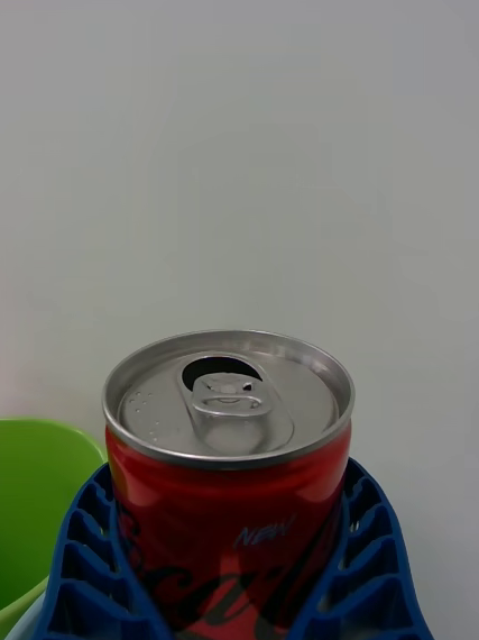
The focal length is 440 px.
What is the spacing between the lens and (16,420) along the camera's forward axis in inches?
12.23

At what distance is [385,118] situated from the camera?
0.26 meters

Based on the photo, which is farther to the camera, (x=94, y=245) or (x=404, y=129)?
(x=94, y=245)

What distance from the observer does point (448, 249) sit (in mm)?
264

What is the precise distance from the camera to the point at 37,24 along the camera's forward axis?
1.072 ft

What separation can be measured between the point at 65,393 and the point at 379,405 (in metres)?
0.29

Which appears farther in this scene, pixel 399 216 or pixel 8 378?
pixel 8 378

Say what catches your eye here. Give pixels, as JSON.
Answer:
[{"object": "can", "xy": [229, 481]}]

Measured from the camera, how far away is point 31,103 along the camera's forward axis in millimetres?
348

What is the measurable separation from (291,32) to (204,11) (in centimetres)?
6.1

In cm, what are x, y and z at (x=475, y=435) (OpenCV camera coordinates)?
(14.7, 7.2, 27.9)

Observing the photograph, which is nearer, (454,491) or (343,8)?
(343,8)

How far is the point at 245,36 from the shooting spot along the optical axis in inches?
10.83

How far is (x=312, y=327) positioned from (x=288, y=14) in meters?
0.20

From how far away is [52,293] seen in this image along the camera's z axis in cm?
39.7

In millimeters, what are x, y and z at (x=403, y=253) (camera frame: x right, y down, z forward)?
(100, -41, 272)

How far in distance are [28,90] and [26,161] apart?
0.182 ft

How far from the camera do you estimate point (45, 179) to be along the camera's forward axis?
0.36m
